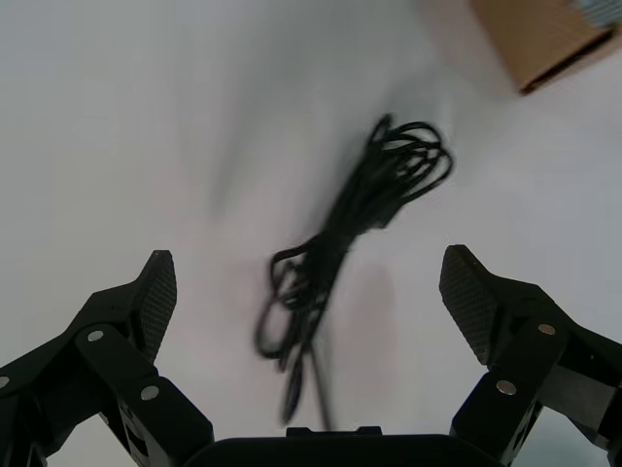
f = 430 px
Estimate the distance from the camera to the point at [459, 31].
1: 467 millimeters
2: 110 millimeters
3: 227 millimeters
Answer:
3
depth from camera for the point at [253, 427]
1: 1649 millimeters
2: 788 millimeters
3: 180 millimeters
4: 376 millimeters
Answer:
3
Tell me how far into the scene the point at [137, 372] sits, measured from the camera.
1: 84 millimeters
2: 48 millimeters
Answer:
1
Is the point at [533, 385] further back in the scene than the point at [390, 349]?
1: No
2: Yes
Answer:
1
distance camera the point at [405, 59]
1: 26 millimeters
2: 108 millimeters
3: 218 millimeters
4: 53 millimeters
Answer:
3
